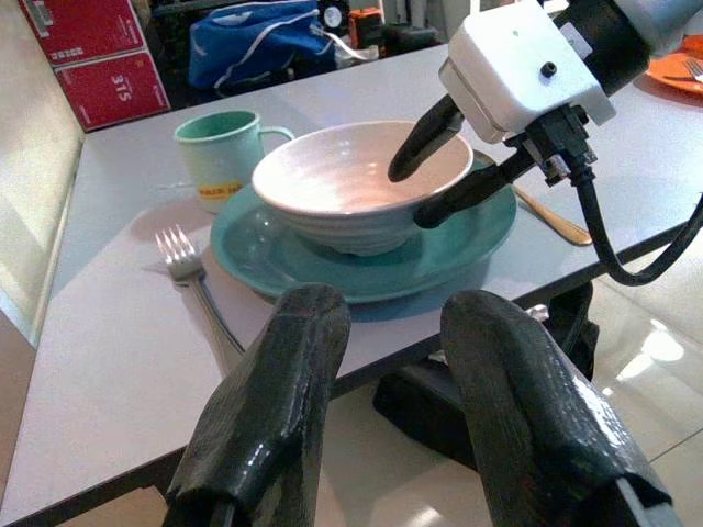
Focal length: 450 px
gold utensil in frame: Yes.
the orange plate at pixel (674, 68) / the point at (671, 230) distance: 0.380 m.
